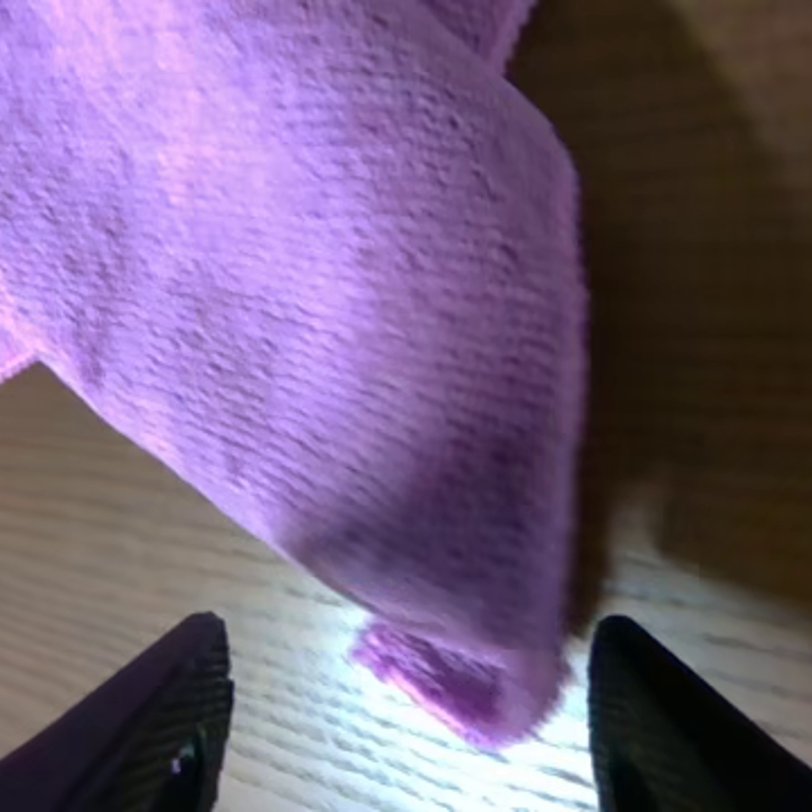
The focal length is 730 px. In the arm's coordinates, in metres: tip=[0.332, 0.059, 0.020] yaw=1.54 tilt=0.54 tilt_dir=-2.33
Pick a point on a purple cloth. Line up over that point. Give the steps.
Purple cloth: at (217, 204)
Spot straight below the gripper: (450, 624)
Gap right in the picture ≈ -0.040 m
Gap up in the picture ≈ 0.065 m
Picture right, in the arm's axes = (cos(yaw), sin(yaw)) = (cos(1.54), sin(1.54)) = (0.031, 1.000)
Picture up, in the arm's axes = (-sin(yaw), cos(yaw)) = (-1.000, 0.031)
Move = gap right × picture right + gap up × picture up = -0.040 × (0.031, 1.000) + 0.065 × (-1.000, 0.031) = (-0.066, -0.038) m
Goal = tip + move = (0.332, 0.059) + (-0.066, -0.038) = (0.266, 0.021) m
Length of the move = √((-0.066)² + (-0.038)²) = 0.076 m
Already lined up (within 0.02 m)? 0.076 ≥ 0.02, so no
